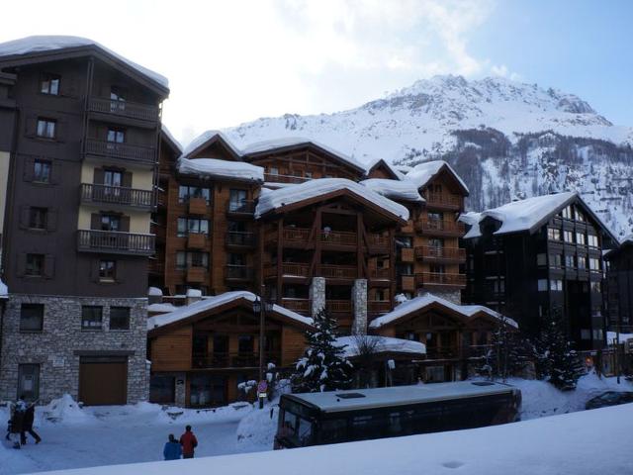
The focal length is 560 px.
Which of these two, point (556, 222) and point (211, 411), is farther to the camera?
point (556, 222)

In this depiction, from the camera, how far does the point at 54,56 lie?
100ft

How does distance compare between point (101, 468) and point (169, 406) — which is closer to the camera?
point (101, 468)

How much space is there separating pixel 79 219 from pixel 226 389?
42.8ft

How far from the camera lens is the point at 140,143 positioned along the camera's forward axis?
3328cm

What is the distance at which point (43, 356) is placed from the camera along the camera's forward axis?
28.9m

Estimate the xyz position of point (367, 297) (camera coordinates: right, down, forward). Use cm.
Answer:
(387, 455, 4234)

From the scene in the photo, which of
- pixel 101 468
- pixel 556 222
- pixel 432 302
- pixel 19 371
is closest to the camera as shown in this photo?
pixel 101 468

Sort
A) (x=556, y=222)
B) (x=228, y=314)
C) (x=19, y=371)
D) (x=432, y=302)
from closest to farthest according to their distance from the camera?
(x=19, y=371) → (x=228, y=314) → (x=432, y=302) → (x=556, y=222)

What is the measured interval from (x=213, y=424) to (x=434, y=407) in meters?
13.0

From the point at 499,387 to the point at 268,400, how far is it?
1368cm

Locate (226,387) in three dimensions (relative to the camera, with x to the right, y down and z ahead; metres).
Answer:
(-5.39, 9.02, 33.56)

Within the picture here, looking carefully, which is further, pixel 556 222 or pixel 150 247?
pixel 556 222

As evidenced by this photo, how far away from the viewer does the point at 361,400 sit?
56.6 feet

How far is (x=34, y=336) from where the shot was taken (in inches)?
1139

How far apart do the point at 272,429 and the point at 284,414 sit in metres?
5.28

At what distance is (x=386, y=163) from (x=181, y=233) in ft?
68.9

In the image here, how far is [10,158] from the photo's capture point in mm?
29719

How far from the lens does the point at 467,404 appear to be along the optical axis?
63.7 ft

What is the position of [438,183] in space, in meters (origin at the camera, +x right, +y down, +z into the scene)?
(11.53, -5.09, 52.62)

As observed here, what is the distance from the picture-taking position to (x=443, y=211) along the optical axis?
53.0 m

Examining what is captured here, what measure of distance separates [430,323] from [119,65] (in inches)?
1076

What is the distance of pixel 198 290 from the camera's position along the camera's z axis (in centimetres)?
3794
